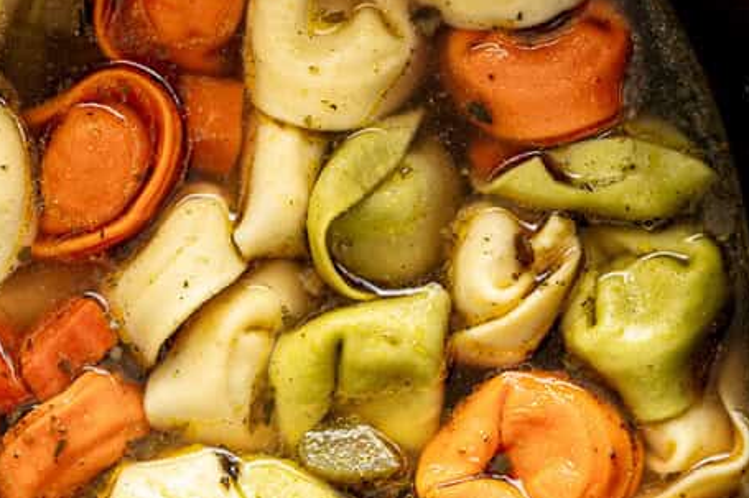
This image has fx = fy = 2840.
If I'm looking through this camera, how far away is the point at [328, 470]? roughly 14.4 inches
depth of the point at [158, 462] roughly 14.2 inches
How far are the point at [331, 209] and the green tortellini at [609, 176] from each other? roughly 1.4 inches
